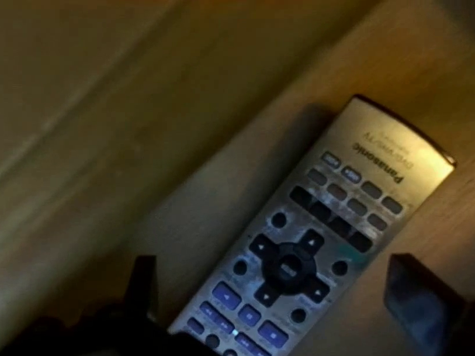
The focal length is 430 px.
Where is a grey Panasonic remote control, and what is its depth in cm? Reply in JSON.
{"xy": [370, 171], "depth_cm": 17.5}
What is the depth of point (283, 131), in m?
0.207
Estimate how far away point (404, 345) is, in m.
0.199
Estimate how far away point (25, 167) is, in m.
0.062
